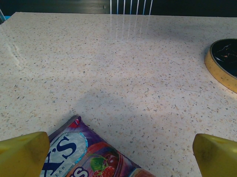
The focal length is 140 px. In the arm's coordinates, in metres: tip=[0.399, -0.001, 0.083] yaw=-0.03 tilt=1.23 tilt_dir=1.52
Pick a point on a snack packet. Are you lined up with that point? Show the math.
Snack packet: pixel (93, 158)
Going straight down, the gripper lands at: (117, 162)
Offset right in the image ≈ -0.022 m
Offset up in the image ≈ 0.001 m
Image right, in the arm's axes = (cos(yaw), sin(yaw)) = (cos(-0.03), sin(-0.03)) = (1.000, -0.030)
Image up, in the arm's axes = (-sin(yaw), cos(yaw)) = (0.030, 1.000)
Move = offset right × image right + offset up × image up = -0.022 × (1.000, -0.030) + 0.001 × (0.030, 1.000) = (-0.022, 0.002) m
New position = tip + move = (0.399, -0.001) + (-0.022, 0.002) = (0.377, 0.001) m
Distance to move = √((-0.022)² + 0.002²) = 0.022 m
Lined up (within 0.02 m)? 0.022 ≥ 0.02, so no
